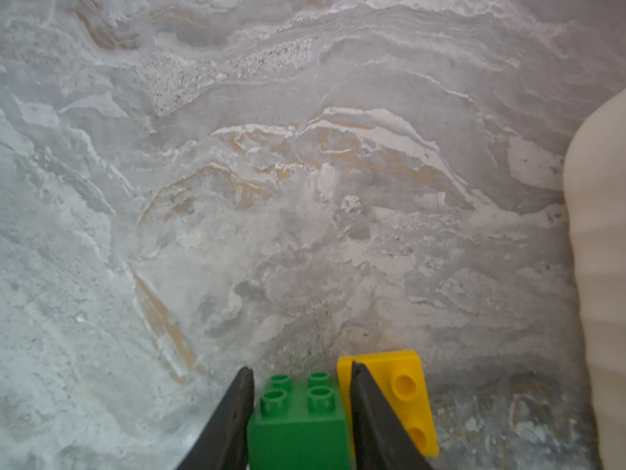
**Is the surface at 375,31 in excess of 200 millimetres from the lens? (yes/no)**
No.

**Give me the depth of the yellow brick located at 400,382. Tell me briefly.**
99 millimetres or so.

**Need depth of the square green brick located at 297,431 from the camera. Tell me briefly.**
Approximately 77 millimetres.

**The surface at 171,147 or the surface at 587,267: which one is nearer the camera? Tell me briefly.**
That would be the surface at 587,267.

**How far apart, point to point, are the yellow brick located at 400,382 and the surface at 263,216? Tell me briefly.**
~85 millimetres

